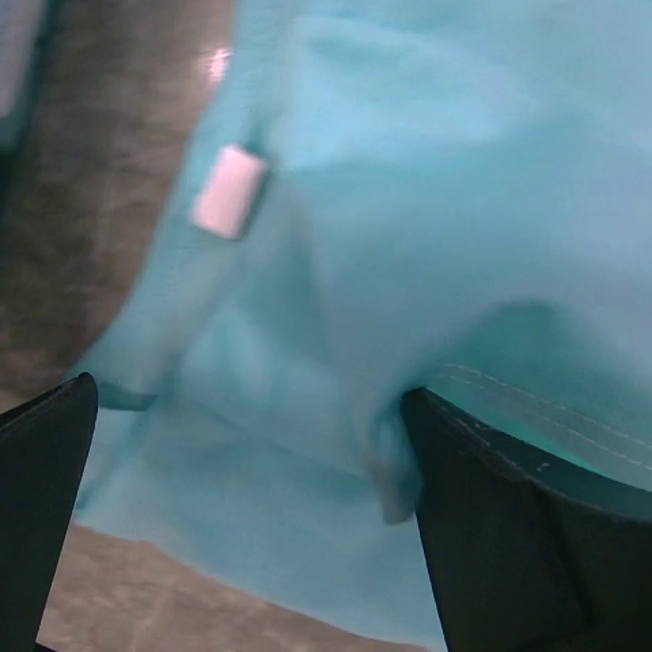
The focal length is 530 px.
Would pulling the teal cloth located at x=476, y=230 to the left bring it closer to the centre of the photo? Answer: Yes.
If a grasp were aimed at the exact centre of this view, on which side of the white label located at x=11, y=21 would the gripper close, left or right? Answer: Right.
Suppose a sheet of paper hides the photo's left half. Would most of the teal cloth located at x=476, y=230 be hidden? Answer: No.
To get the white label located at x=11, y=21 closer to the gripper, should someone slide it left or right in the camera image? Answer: Right.
